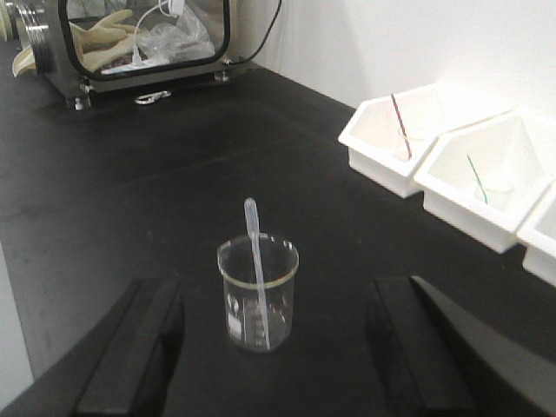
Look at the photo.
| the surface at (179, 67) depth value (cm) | 109 |
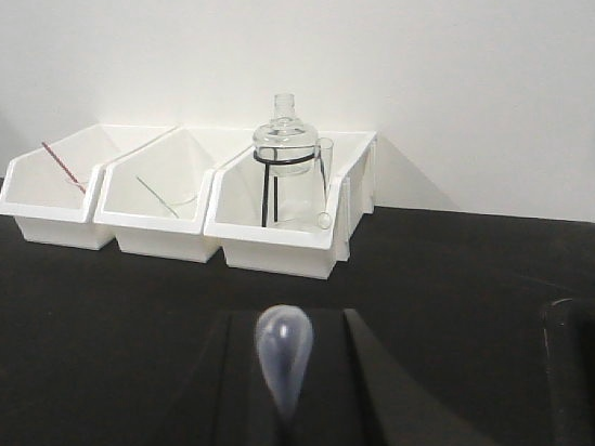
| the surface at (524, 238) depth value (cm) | 66 |
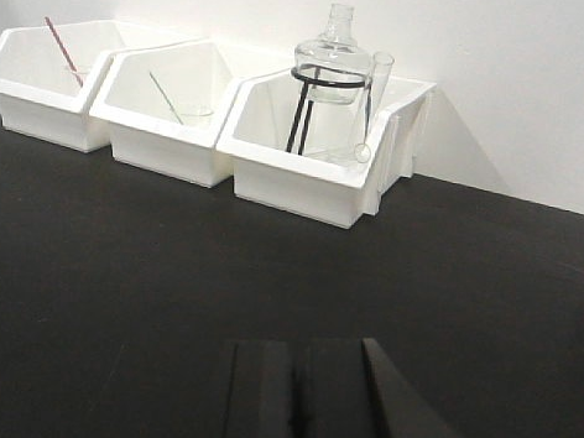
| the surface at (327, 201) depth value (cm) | 58 |
